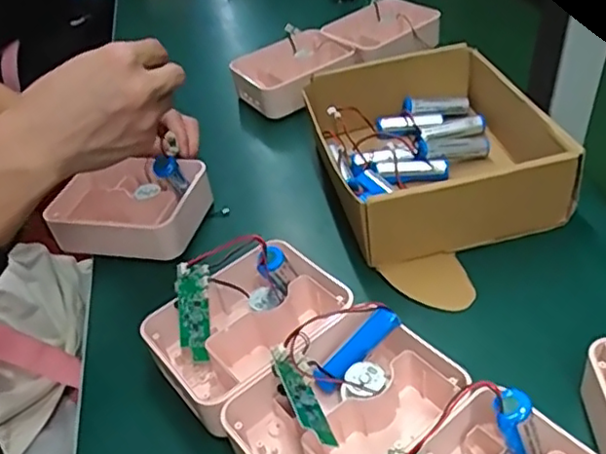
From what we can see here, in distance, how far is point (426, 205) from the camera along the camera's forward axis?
464 mm

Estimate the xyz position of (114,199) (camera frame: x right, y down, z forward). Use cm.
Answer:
(-16.9, -2.5, 55.4)

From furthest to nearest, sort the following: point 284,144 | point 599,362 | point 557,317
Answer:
point 284,144 → point 557,317 → point 599,362

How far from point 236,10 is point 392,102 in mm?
636

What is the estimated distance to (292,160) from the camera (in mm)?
665

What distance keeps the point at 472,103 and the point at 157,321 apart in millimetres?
385

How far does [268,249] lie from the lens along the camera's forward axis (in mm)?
416

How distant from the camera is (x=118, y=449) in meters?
0.41

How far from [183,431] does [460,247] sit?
0.25m

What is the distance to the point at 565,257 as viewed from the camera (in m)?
0.48

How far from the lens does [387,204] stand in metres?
0.45

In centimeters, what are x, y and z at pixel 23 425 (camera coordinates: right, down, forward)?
(-27.4, 19.5, 60.5)

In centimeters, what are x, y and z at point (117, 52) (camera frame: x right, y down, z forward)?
(-12.3, -11.6, 40.8)

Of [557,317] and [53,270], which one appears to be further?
[53,270]

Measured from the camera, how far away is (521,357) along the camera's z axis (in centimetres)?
43.3

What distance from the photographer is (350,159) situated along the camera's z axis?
58.8 centimetres

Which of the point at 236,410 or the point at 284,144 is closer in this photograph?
the point at 236,410

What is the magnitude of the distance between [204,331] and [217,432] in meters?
0.07

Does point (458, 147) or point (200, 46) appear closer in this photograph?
point (458, 147)

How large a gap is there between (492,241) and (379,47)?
1.025 feet

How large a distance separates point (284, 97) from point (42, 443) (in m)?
0.43

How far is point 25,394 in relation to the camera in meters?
0.62

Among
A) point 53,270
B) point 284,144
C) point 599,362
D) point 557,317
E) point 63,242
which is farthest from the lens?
point 53,270
